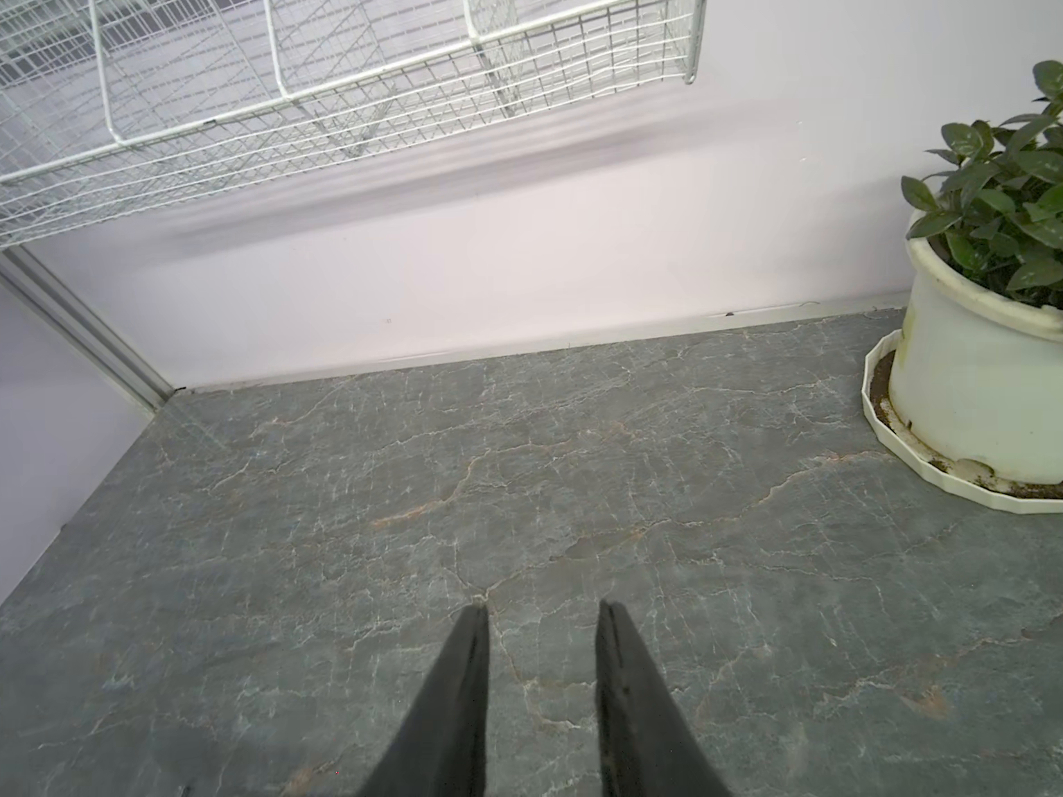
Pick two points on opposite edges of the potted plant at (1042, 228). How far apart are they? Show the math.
Real span ~ 23.7 cm
Edges: (1042, 62), (1042, 483)
Apparent span = 483 - 62 = 421 px
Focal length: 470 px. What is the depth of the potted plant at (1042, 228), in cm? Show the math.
Depth = focal length * real span / apparent span = 470 * 23.7 / 421 = 26.5 cm
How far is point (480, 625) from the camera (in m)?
0.085
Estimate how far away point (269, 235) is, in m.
0.517
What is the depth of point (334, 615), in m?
0.376
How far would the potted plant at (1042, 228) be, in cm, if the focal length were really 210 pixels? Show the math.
Depth = focal length * real span / apparent span = 210 * 23.7 / 421 = 11.8 cm
